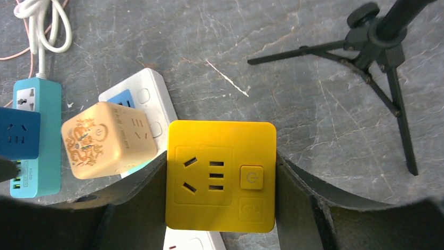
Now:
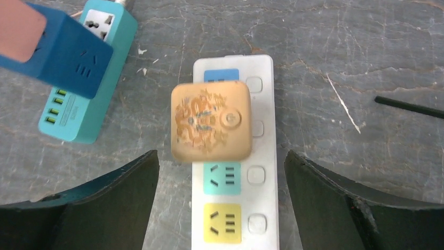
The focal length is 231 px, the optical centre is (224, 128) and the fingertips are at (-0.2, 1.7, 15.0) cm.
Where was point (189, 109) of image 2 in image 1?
[74, 138]
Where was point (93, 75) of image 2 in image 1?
[28, 139]
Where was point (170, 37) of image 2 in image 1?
[85, 84]
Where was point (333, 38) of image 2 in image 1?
[201, 28]
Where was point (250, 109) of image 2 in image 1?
[114, 119]
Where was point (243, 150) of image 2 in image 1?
[118, 152]
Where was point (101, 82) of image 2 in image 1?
[40, 142]
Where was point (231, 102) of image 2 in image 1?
[97, 120]
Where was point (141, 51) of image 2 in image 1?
[69, 105]
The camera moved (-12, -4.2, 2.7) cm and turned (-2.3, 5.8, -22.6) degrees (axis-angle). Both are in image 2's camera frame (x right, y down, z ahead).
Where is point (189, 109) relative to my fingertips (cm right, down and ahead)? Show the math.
Same point in image 1: (74, 138)
Lens distortion: small
Without the rotation = (74, 138) rotated by (2.3, -5.8, 22.6) degrees = (48, 62)
Shift in x = 48 − 189 = -141 px
Pixels from centre = 48 − 224 = -176 px
Depth = (focal length × move right − pixels from centre × move ahead) / shift = (231 × (-12) − (-176) × 2.7) / (-141) = (-2772 − (-475.2)) / (-141) = -2296.8 / (-141) = 16.3 cm
Right of the camera = (x − centre x) × depth / focal length = (189 − 224) × 16.3 / 231 = -2.5 cm
Down from the camera = (y − centre y) × depth / focal length = (109 − 128) × 16.3 / 231 = -1.3 cm
From the fingertips = (right, down, depth) − fingertips = (-2.5, -1.3, 16.3) − (-0.2, 1.7, 15.0) = (-2.3, -3.0, 1.3) cm
Between the fingers? no
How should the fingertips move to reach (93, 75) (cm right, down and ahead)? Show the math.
Same point in image 1: (28, 139)
Lens distortion: small
Without the rotation = (28, 139) rotated by (2.3, -5.8, 22.6) degrees = (-3, 42)
Shift in x = -3 − 93 = -96 px
Pixels from centre = -3 − 224 = -227 px
Depth = (focal length × move right − pixels from centre × move ahead) / shift = (231 × (-12) − (-227) × 2.7) / (-96) = (-2772 − (-612.9)) / (-96) = -2159.1 / (-96) = 22.5 cm
Right of the camera = (x − centre x) × depth / focal length = (93 − 224) × 22.5 / 231 = -12.8 cm
Down from the camera = (y − centre y) × depth / focal length = (75 − 128) × 22.5 / 231 = -5.2 cm
From the fingertips = (right, down, depth) − fingertips = (-12.8, -5.2, 22.5) − (-0.2, 1.7, 15.0) = (-12.6, -6.9, 7.5) cm
Between the fingers? no
